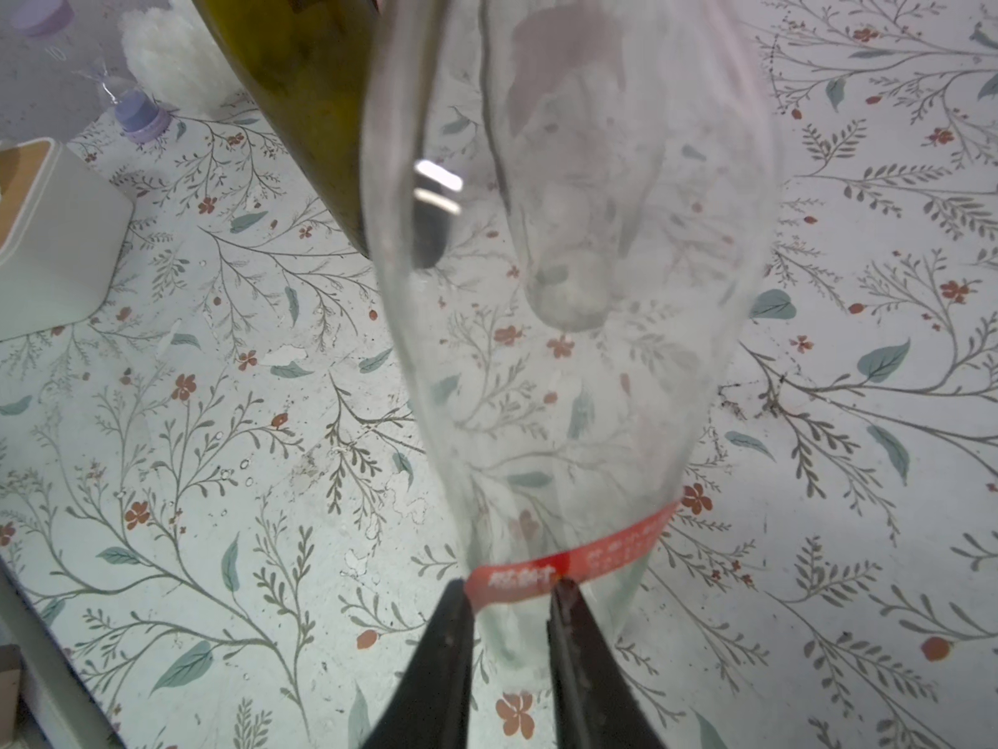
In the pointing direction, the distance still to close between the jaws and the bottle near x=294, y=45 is 159 mm.
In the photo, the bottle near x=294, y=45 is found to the left of the gripper.
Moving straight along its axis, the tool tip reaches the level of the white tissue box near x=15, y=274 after 218 mm.
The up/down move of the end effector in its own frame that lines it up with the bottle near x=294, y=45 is 123 mm up.
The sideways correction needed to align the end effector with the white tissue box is 344 mm left.
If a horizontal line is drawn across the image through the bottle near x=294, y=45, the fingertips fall below it.
